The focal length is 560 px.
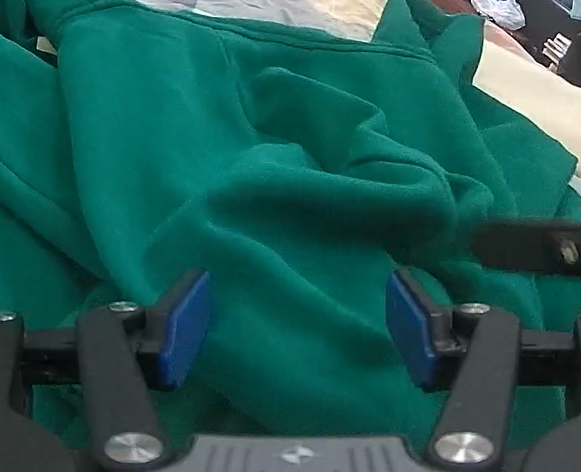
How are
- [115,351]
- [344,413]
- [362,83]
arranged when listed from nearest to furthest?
[115,351] < [344,413] < [362,83]

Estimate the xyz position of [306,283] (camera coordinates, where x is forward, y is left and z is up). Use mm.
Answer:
(180, -5, -15)

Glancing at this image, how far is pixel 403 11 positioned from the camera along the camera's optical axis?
1.441 feet

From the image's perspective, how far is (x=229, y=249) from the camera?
17.9 centimetres

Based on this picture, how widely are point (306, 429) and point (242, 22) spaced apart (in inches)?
11.43

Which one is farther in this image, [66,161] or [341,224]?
[66,161]

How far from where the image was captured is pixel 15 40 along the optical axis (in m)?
0.298

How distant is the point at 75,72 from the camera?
10.15 inches

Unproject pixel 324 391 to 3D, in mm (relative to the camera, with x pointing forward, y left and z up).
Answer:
(165, -10, -47)

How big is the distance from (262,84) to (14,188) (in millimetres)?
161

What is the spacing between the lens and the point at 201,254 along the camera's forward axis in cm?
18.2

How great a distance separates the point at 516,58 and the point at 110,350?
71.3cm

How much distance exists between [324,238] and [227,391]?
0.066 metres

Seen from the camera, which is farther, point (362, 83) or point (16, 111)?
point (362, 83)

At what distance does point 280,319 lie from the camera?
174 mm

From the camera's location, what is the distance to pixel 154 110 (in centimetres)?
25.4

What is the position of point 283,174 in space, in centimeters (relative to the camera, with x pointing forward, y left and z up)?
(19.7, 0.3, 2.2)

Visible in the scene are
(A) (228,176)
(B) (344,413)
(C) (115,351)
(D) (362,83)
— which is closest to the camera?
(C) (115,351)

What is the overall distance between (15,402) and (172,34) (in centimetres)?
27.1

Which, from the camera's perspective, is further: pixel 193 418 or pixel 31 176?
pixel 31 176

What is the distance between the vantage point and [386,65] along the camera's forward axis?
38.9 cm

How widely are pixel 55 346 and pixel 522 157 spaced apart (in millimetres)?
399

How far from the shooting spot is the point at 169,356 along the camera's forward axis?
10.0 cm
